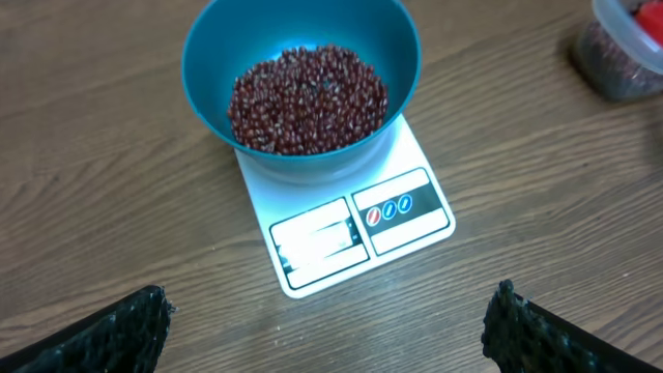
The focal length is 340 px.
(1) Is the blue bowl at (300,47) more distant from the camera than 70 centimetres? True or false?
Solution: false
(2) distance camera point (17,218)
Solution: The depth is 30.9 centimetres.
(3) What's the spatial distance between the blue bowl at (300,47) and the white scale at (352,233)?
Solution: Around 17.6 centimetres, point to point.
(4) Who's farther from the camera here, point (66,75) or the white scale at (352,233)?
Solution: Looks like point (66,75).
(5) is point (296,61) further away than 40 centimetres from cam
True or false?
Solution: false
